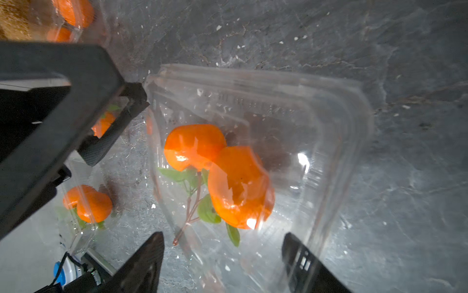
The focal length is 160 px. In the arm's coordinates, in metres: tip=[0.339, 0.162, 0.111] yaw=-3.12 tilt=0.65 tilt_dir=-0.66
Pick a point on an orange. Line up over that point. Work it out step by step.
Orange: pixel (236, 203)
Spot straight below the gripper: (252, 212)
Gap right in the image ~ -0.012 m
Gap up in the image ~ 0.006 m
Image right, in the arm's axes = (cos(yaw), sin(yaw)) = (cos(-3.12), sin(-3.12)) = (-1.000, -0.022)
Image up, in the arm's axes = (-sin(yaw), cos(yaw)) = (0.022, -1.000)
Move = gap right * image right + gap up * image up = -0.012 * (-1.000, -0.022) + 0.006 * (0.022, -1.000) = (0.012, -0.006) m
Goal = tip + move = (0.339, 0.162) + (0.012, -0.006) = (0.351, 0.156) m
Length of the move = sqrt(0.012**2 + (-0.006)**2) = 0.013 m
Lined up before moving (within 0.02 m)? 0.013 < 0.02, so yes
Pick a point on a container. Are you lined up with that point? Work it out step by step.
Container: pixel (303, 138)
Spot straight below the gripper: (252, 212)
Gap right in the image ~ 0.029 m
Gap up in the image ~ 0.053 m
Image right, in the arm's axes = (cos(yaw), sin(yaw)) = (cos(-3.12), sin(-3.12)) = (-1.000, -0.022)
Image up, in the arm's axes = (-sin(yaw), cos(yaw)) = (0.022, -1.000)
Move = gap right * image right + gap up * image up = 0.029 * (-1.000, -0.022) + 0.053 * (0.022, -1.000) = (-0.028, -0.054) m
Goal = tip + move = (0.339, 0.162) + (-0.028, -0.054) = (0.311, 0.108) m
Length of the move = sqrt((-0.028)**2 + (-0.054)**2) = 0.061 m
Lined up (within 0.02 m)? 0.061 >= 0.02, so no
